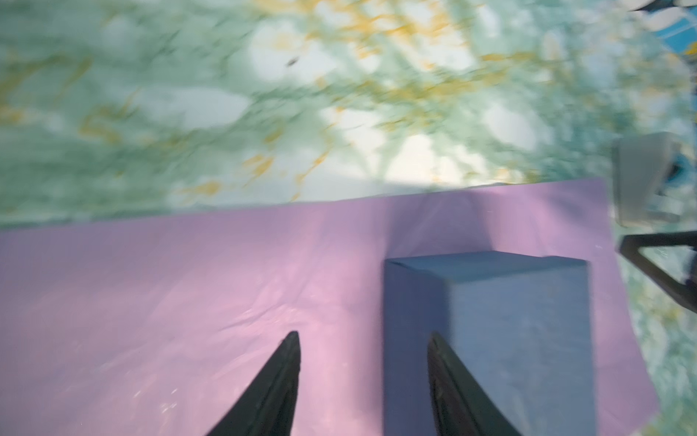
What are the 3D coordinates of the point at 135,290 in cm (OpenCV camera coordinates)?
(-11.2, 3.5, 14.1)

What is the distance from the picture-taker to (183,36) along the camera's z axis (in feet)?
0.480

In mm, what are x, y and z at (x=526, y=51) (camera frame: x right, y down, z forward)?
(201, -177, 258)

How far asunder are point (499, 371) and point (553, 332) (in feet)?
0.164

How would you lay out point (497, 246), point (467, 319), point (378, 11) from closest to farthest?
point (467, 319) → point (378, 11) → point (497, 246)

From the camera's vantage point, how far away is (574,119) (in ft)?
0.954

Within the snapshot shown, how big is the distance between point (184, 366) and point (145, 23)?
181 mm

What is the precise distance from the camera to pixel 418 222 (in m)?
0.206

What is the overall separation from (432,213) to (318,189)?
0.102 m

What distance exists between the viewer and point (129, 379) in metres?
0.141

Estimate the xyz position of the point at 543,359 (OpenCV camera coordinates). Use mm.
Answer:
(117, 79, 147)

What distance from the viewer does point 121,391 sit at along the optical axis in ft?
0.460

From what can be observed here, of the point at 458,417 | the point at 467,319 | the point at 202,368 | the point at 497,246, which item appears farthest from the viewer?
the point at 497,246

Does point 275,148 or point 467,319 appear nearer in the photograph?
point 467,319

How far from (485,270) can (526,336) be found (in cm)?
4.1

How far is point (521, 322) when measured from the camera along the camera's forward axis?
0.463ft

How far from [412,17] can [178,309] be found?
26.5cm

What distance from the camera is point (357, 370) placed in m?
0.186

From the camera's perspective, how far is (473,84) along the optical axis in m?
0.229

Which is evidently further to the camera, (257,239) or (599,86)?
(599,86)

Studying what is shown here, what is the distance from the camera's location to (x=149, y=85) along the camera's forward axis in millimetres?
141

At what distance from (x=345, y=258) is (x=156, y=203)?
11.7 cm
